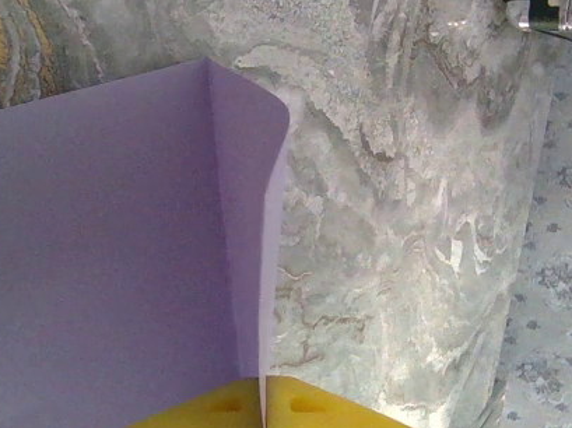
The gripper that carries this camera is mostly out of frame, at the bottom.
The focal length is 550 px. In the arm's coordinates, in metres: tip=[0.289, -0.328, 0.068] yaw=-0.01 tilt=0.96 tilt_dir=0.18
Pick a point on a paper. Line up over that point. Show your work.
Paper: at (31, 277)
Going straight down, the gripper lands at: (84, 325)
Error right in the picture ≈ -0.010 m
Error up in the picture ≈ 0.015 m
Picture right, in the arm's axes = (cos(yaw), sin(yaw)) = (cos(-0.01), sin(-0.01)) = (1.000, -0.010)
Picture up, in the arm's axes = (-sin(yaw), cos(yaw)) = (0.010, 1.000)
Move = error right × picture right + error up × picture up = -0.010 × (1.000, -0.010) + 0.015 × (0.010, 1.000) = (-0.010, 0.015) m
Goal = tip + move = (0.289, -0.328) + (-0.010, 0.015) = (0.279, -0.313) m
Length of the move = √((-0.010)² + 0.015²) = 0.018 m
Already lined up (within 0.02 m)? 0.018 < 0.02, so yes
